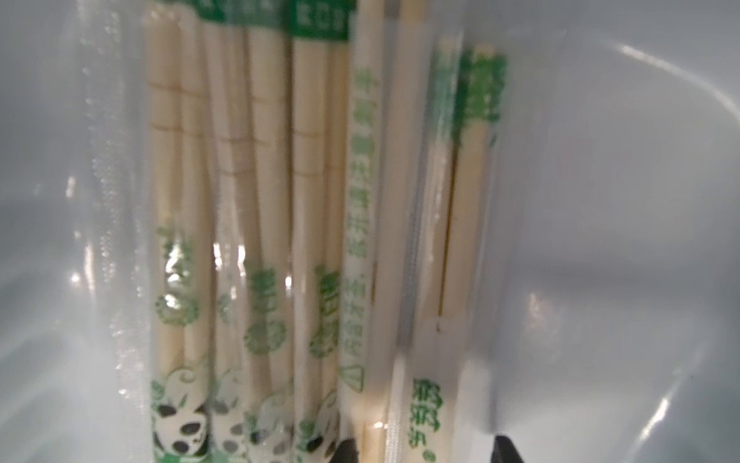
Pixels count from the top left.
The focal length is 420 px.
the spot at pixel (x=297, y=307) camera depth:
89 mm.
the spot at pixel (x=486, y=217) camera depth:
79 mm.
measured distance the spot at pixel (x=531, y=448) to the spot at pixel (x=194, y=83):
108 mm.
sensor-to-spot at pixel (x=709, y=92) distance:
60 mm.
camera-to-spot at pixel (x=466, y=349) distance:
92 mm.
